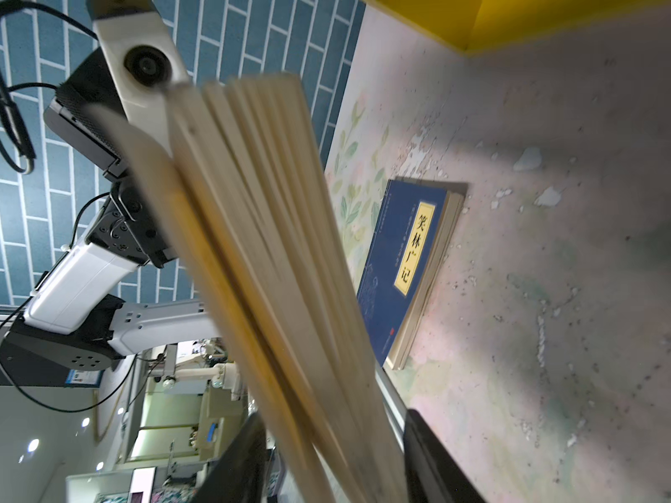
Distance from the jaw tips to the book at (418,213) along the approach axis?
Options: 10.6cm | 22.9cm
Answer:
22.9cm
Is the book at (418,213) to the gripper's left or to its right?
Options: right | left
Answer:
right
